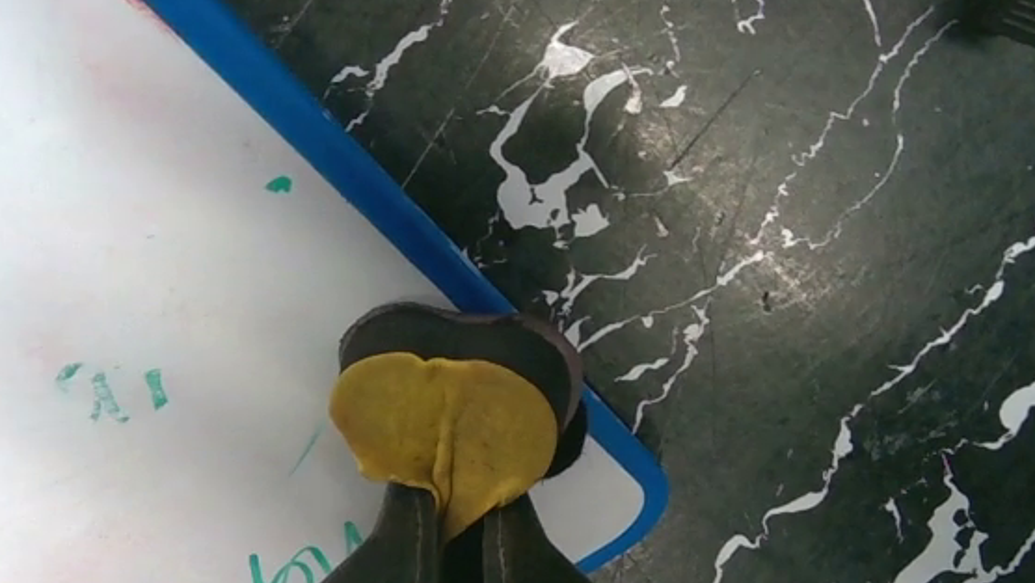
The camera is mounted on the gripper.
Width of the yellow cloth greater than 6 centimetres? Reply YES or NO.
NO
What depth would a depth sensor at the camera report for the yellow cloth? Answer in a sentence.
I'd estimate 11.6 centimetres.
